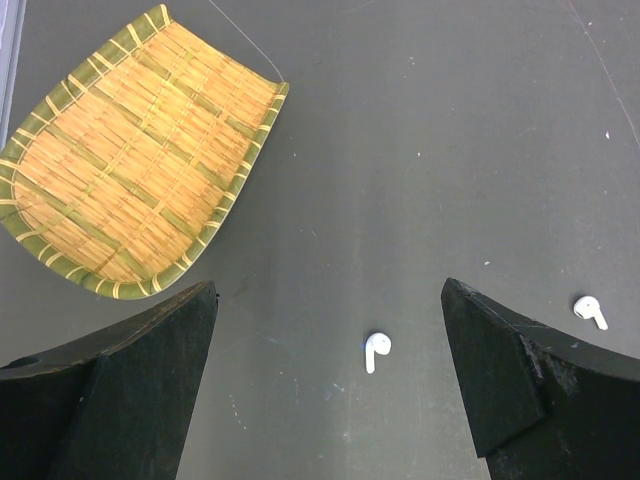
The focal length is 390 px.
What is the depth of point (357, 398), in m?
0.302
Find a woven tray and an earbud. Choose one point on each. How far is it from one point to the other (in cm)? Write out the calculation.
Woven tray: pixel (125, 170), depth ≈ 31.3 cm
Earbud: pixel (378, 344), depth ≈ 30.2 cm
Gap across the image ≈ 24.4 cm
Depth gap = 31.3 − 30.2 = 1.1 cm
Total distance = √(gap across the image² + depth gap²) = √(24.4² + 1.1²) = 24.4 cm
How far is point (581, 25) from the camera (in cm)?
35.3
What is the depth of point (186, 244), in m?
0.294
